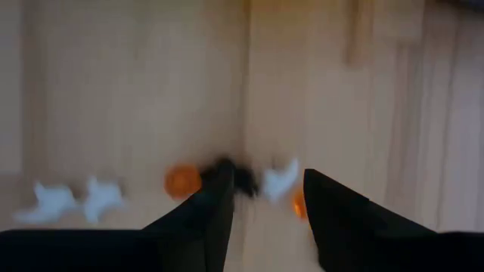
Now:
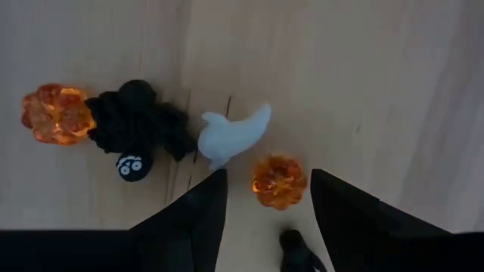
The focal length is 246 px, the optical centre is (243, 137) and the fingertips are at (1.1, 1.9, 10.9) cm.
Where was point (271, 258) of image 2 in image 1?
[308, 255]
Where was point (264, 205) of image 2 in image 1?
[301, 220]
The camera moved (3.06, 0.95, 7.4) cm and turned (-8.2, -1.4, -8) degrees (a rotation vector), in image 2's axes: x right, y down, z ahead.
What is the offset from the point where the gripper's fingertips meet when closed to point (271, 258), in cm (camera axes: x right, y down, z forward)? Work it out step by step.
Same point in image 1: (308, 255)
Lens distortion: small
Corrected for the turn = (308, 255) rotated by (8.2, 1.4, 8) degrees = (297, 223)
Shift in y = 223 - 258 = -35 px
Pixels from centre = 223 - 137 = 86 px
Depth = (focal length × move down - pixels from centre × move ahead) / shift = (246 × 0.95 - 86 × 7.4) / (-35) = (233.7 - 636.4) / (-35) = -402.7 / (-35) = 11.5 cm
Right of the camera = (x - centre x) × depth / focal length = (271 - 243) × 11.5 / 246 = 1.3 cm
Down from the camera = (y - centre y) × depth / focal length = (258 - 137) × 11.5 / 246 = 5.7 cm
From the fingertips = (right, down, depth) - fingertips = (1.3, 5.7, 11.5) - (1.1, 1.9, 10.9) = (0.2, 3.8, 0.6) cm
Would the fingertips close on that exact spot? no
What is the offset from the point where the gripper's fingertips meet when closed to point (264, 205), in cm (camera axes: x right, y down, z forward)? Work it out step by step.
Same point in image 1: (301, 220)
Lens distortion: small
Corrected for the turn = (301, 220) rotated by (8.2, 1.4, 8) degrees = (296, 190)
Shift in x = 296 - 264 = 32 px
Pixels from centre = 296 - 243 = 53 px
Depth = (focal length × move right - pixels from centre × move ahead) / shift = (246 × 3.06 - 53 × 7.4) / 32 = (752.76 - 392.2) / 32 = 360.56 / 32 = 11.3 cm
Right of the camera = (x - centre x) × depth / focal length = (264 - 243) × 11.3 / 246 = 1.0 cm
Down from the camera = (y - centre y) × depth / focal length = (205 - 137) × 11.3 / 246 = 3.1 cm
From the fingertips = (right, down, depth) - fingertips = (1.0, 3.1, 11.3) - (1.1, 1.9, 10.9) = (-0.1, 1.2, 0.4) cm
Would the fingertips close on that exact spot? maybe
